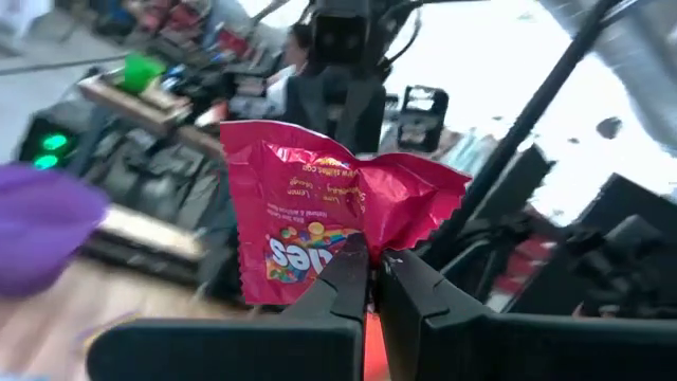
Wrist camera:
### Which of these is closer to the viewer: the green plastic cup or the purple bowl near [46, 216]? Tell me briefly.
Should be the purple bowl.

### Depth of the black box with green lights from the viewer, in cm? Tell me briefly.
Roughly 168.7 cm.

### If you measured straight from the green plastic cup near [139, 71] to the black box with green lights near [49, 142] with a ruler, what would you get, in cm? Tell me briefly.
Best guess: 63.6 cm.

